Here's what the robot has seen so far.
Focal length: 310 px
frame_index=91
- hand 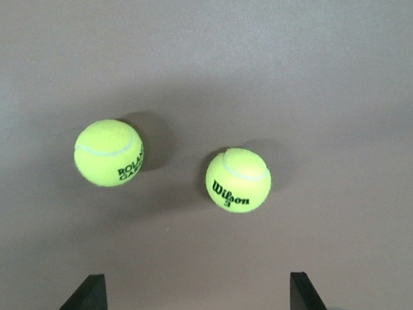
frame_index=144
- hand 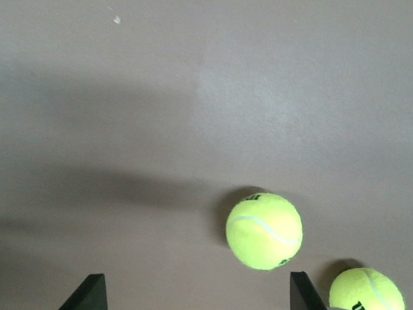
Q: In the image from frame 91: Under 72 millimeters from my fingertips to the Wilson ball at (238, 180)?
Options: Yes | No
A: No
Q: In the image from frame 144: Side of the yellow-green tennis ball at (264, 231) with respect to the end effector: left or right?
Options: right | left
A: right
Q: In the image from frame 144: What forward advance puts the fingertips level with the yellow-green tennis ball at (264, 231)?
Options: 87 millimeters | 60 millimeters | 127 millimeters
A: 87 millimeters
